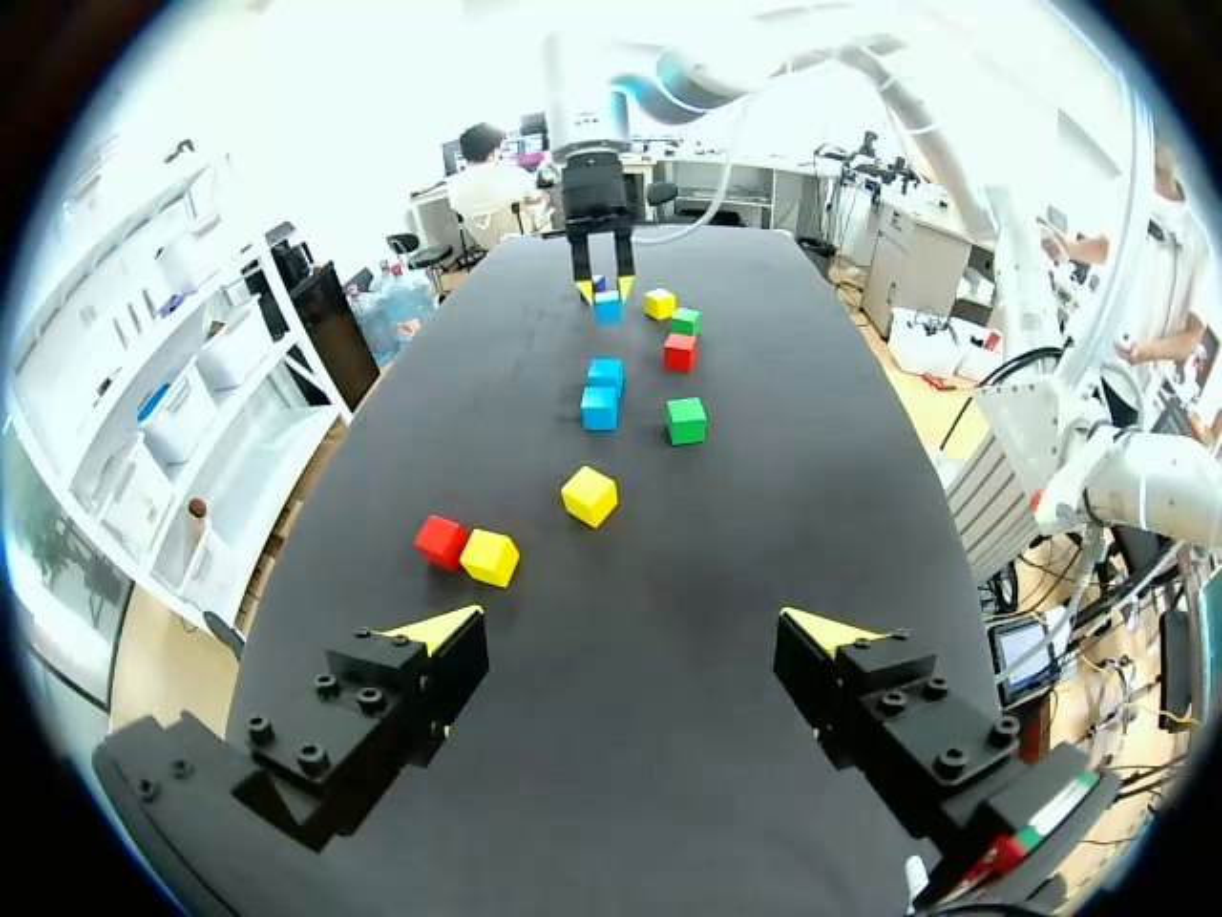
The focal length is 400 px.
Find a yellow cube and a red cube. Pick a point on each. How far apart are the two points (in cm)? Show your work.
Yellow cube: at (592, 497), depth: about 30.3 cm
Red cube: at (443, 539), depth: about 28.4 cm
Difference across the image: about 12.0 cm
Depth difference = 30.3 - 28.4 = 1.9 cm
Distance = sqrt(difference across the image^2 + depth difference^2) = sqrt(12.0^2 + 1.9^2) = 12.1 cm
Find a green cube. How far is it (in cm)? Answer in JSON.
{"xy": [684, 411], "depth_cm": 35.9}
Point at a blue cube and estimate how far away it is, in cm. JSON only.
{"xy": [600, 405], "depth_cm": 37.0}
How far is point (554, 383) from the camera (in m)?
0.441
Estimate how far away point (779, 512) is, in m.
0.315
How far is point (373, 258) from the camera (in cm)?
201.9
